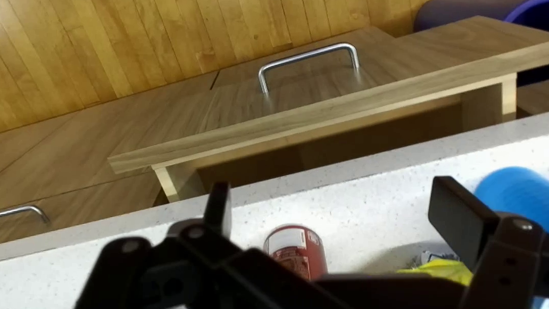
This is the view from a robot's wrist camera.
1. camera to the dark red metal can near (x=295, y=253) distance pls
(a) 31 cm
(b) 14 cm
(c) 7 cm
(a) 31 cm
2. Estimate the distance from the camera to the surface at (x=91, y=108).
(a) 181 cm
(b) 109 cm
(b) 109 cm
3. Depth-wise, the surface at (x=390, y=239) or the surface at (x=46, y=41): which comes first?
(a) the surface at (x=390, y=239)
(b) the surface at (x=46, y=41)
(a) the surface at (x=390, y=239)
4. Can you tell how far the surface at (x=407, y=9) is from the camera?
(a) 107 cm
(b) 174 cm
(a) 107 cm
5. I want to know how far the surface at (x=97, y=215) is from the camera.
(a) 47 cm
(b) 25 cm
(a) 47 cm
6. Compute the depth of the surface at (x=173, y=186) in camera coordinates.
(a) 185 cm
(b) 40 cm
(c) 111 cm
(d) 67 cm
(b) 40 cm
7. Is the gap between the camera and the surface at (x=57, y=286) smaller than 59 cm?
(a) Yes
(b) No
(a) Yes
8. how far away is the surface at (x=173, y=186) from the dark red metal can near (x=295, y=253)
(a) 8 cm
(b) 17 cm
(b) 17 cm
